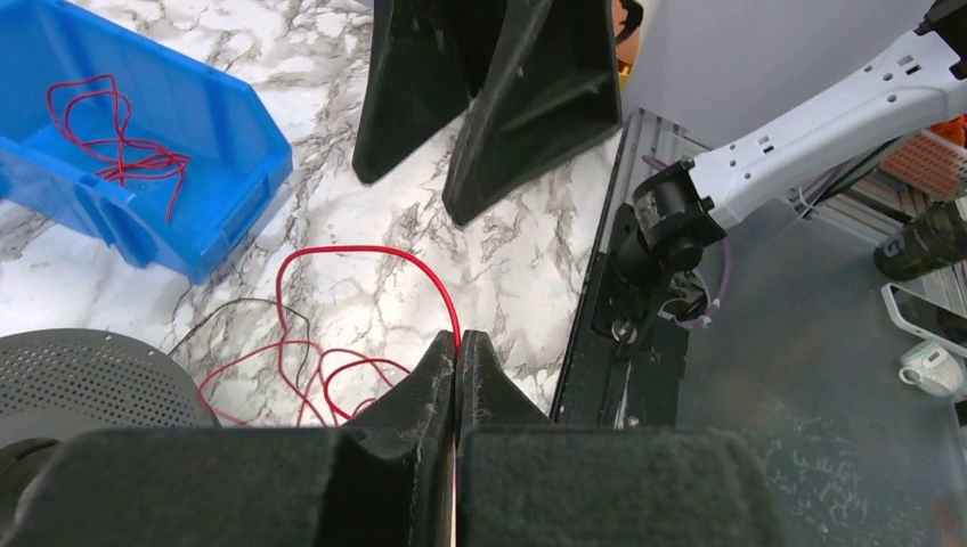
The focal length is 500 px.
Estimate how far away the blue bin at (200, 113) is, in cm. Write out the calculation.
True size ≈ 17.2 cm
Edge pixels: (79, 231), (163, 46)
Apparent size = √((163 − 79)² + (231 − 46)²) = 203 px
Distance from the camera = focal length × true size ÷ apparent size = 500 × 17.2 ÷ 203 = 42.4 cm
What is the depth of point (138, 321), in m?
0.407
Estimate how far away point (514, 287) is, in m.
0.535
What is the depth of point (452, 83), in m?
0.241
